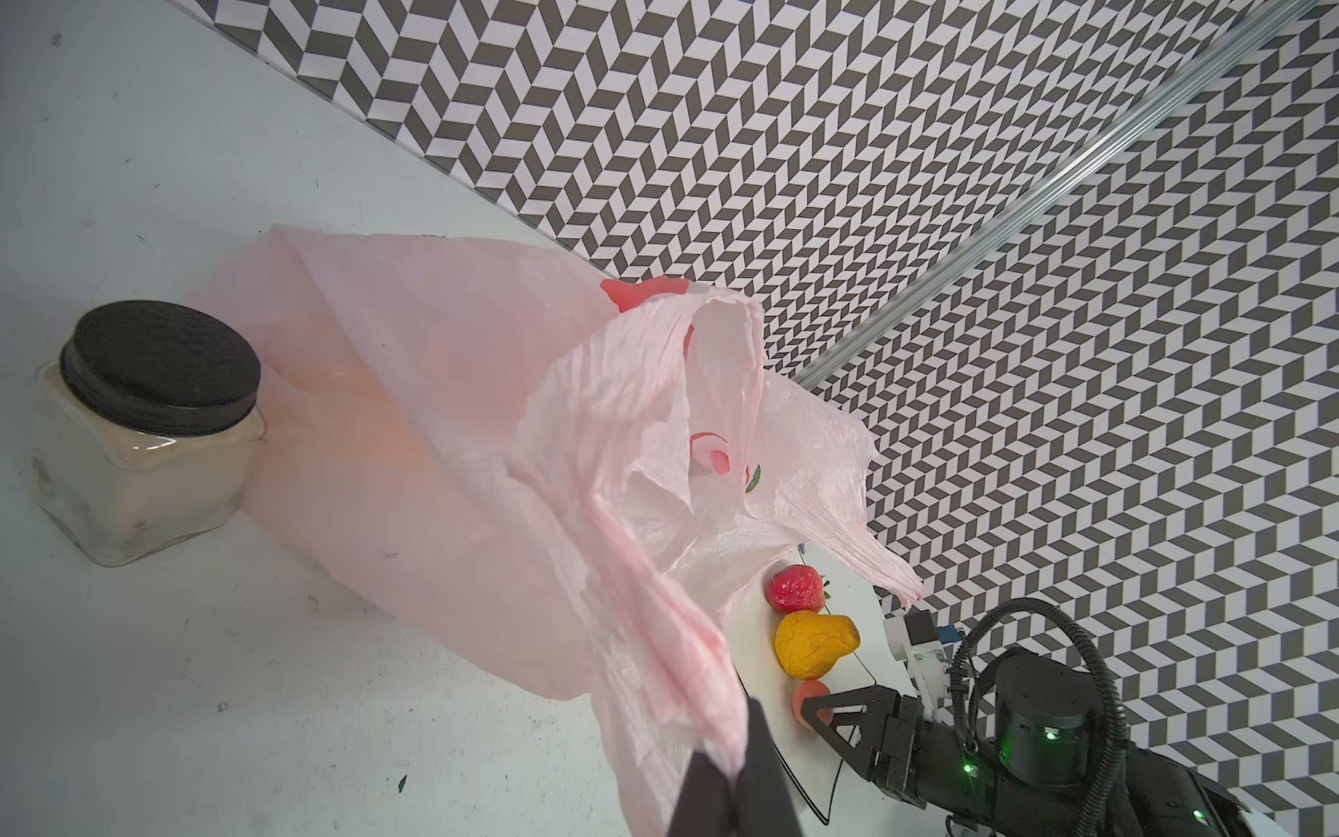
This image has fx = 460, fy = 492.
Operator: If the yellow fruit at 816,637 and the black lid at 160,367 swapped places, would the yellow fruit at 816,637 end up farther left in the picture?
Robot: yes
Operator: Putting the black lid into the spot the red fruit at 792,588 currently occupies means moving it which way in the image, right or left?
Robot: right
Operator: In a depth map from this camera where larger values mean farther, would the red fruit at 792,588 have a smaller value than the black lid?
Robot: no
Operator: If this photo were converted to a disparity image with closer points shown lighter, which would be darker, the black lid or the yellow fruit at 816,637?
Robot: the yellow fruit
